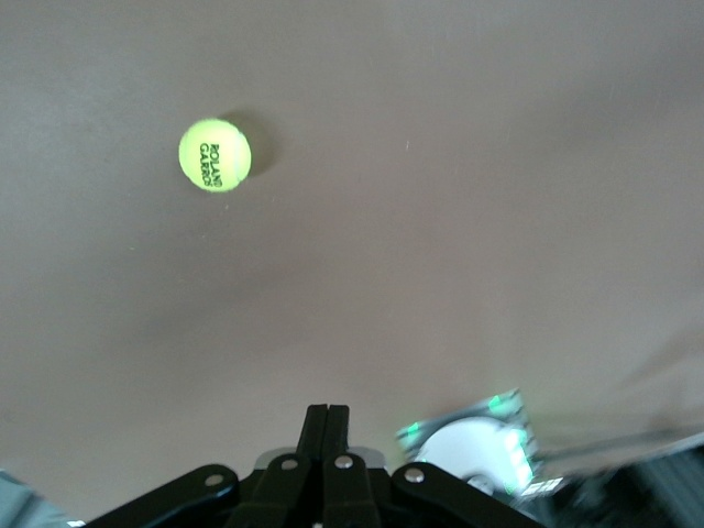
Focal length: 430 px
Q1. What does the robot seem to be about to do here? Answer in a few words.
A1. Probably pick up the tennis ball

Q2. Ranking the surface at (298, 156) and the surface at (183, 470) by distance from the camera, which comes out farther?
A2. The surface at (183, 470)

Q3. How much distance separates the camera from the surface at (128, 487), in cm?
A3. 69.7 centimeters

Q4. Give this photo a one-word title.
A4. Reach

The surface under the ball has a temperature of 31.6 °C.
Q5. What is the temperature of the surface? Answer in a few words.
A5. 31.6 °C

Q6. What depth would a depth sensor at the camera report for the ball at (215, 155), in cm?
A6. 39.5 centimeters

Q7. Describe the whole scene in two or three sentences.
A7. A bright yellow-green tennis ball with dark lettering sits on a plain greyish-brown surface. A black gripper with visible screws reaches in from the bottom edge. To its right is a rounded white object with glowing green lights around it.

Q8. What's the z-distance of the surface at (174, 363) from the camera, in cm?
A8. 58.2 centimeters

